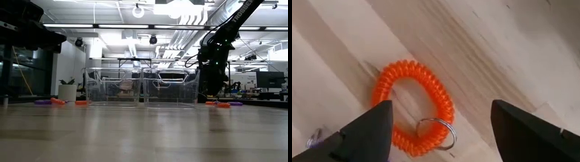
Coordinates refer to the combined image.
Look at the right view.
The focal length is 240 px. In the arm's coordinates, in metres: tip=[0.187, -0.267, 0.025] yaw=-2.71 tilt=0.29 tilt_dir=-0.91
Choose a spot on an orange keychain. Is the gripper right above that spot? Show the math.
Orange keychain: at (411, 108)
Where the gripper would land: (445, 93)
Error right in the image ≈ -0.022 m
Error up in the image ≈ -0.011 m
Image right, in the arm's axes = (cos(yaw), sin(yaw)) = (cos(-2.71), sin(-2.71)) = (-0.908, -0.418)
Image up, in the arm's axes = (-sin(yaw), cos(yaw)) = (0.418, -0.908)
Move = error right * image right + error up * image up = -0.022 * (-0.908, -0.418) + (-0.011) * (0.418, -0.908) = (0.015, 0.019) m
New position = tip + move = (0.187, -0.267) + (0.015, 0.019) = (0.202, -0.248) m
Length of the move = sqrt(0.015^2 + 0.019^2) = 0.024 m
Lined up (within 0.02 m)? 0.024 >= 0.02, so no
